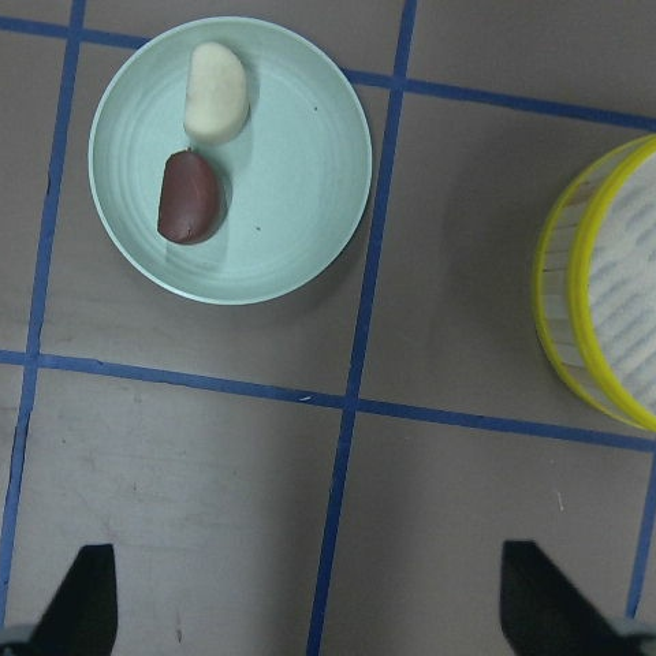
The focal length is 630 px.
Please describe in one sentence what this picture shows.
A pale green plate holding one whitish and one dark brown rounded object rests on a grey surface marked with blue lines, with a yellow-rimmed container to the right and dark gripper fingers at the bottom corners.
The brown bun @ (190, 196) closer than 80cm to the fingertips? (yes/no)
yes
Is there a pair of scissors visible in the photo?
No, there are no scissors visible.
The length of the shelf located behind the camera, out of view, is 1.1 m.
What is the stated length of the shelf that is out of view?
It is 1.1 m.
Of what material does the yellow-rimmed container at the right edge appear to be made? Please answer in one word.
Plastic
